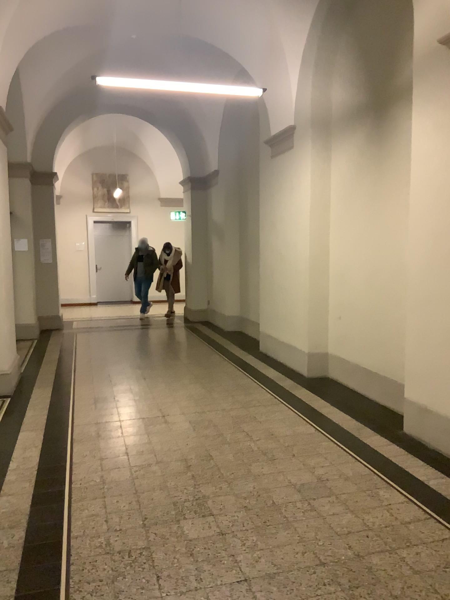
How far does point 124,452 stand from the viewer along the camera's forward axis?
378 cm

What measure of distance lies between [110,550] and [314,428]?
7.11 feet

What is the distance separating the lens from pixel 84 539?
268cm

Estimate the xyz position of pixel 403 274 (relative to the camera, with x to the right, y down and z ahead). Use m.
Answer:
(1.56, -0.17, 4.36)

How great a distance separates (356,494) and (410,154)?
262 centimetres

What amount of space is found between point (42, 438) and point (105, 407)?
2.55ft

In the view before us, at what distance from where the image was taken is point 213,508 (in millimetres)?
2979

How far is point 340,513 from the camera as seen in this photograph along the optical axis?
291 centimetres

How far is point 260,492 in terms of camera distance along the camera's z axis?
3176 millimetres

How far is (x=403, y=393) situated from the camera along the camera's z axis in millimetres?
4293

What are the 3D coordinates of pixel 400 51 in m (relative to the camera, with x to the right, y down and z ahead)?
(1.65, -2.26, 4.67)

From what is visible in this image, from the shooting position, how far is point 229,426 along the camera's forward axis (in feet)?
14.2

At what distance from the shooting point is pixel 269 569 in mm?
2428

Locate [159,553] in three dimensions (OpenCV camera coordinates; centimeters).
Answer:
(-33, 133, 256)

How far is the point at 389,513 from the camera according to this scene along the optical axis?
2914mm

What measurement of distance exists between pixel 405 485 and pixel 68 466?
2309 millimetres

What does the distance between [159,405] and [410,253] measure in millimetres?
2675
